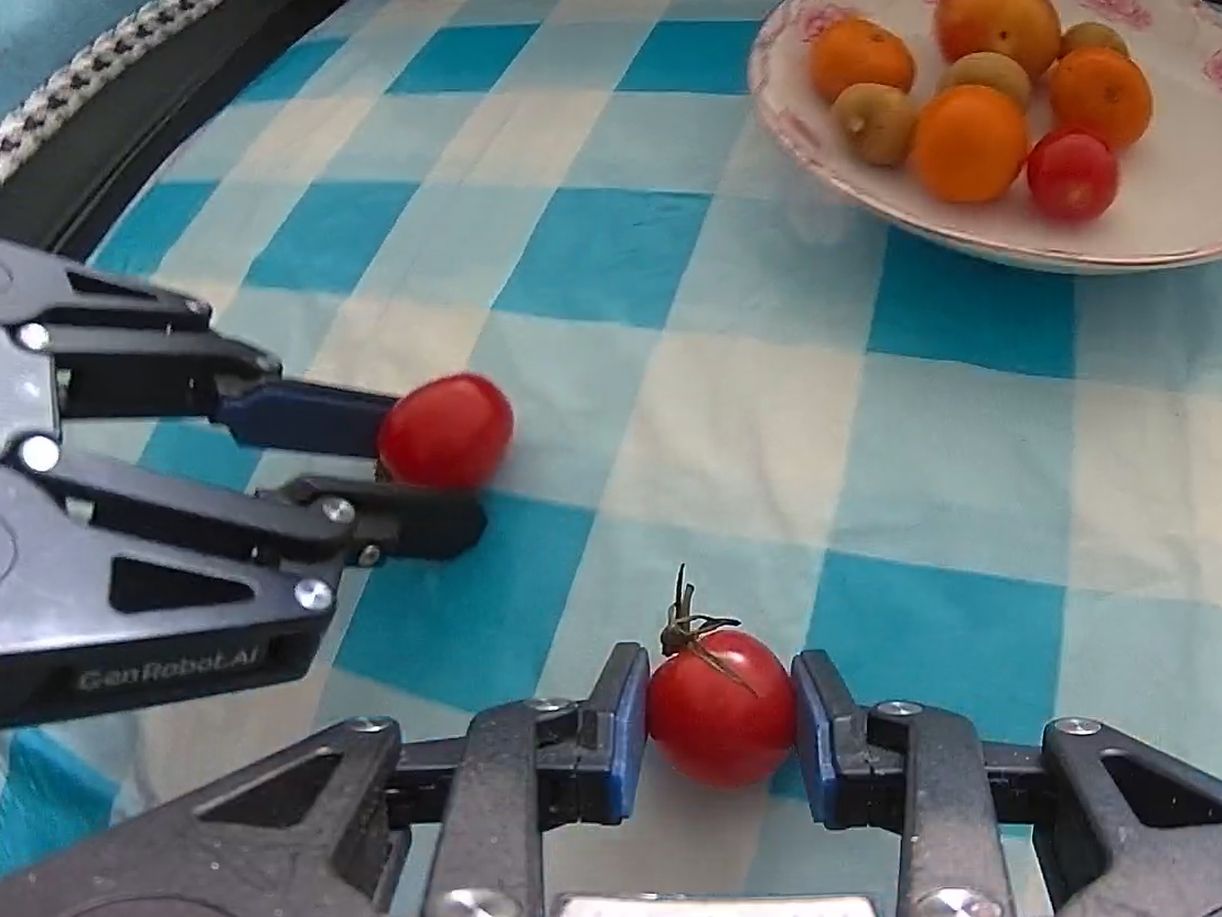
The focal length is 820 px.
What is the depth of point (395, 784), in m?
0.086
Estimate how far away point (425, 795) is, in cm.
8.6
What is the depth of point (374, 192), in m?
0.278
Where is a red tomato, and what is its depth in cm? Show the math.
Pixel: (722, 693)
Edges: (661, 751), (756, 638)
Apparent size = √((756 − 661)² + (751 − 638)²) = 148 px
True size ≈ 2.5 cm
Depth = focal length × true size / apparent size = 820 × 2.5 / 148 = 13.9 cm
